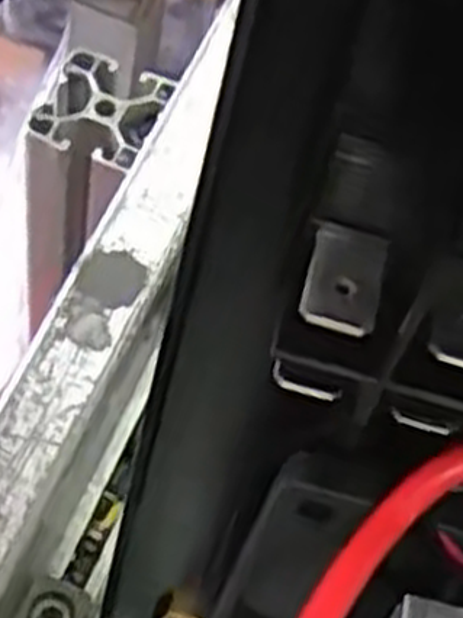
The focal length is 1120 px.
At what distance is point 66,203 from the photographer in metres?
0.35

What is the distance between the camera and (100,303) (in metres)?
0.29

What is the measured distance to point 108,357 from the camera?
0.28 m

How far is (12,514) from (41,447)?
1.8 cm

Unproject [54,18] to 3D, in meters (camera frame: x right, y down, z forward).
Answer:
(-0.097, -0.159, 0.607)

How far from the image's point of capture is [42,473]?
26.2 centimetres

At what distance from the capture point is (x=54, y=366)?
10.92 inches

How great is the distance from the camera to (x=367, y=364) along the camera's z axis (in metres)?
0.10

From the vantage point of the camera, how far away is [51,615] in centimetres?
27.5

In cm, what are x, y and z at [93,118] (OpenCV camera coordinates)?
(-4.3, -6.0, 34.9)

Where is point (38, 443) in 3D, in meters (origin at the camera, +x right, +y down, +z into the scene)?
(-0.046, 0.032, 0.267)

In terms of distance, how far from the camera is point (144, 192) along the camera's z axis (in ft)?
1.02

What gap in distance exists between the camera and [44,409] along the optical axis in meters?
0.27
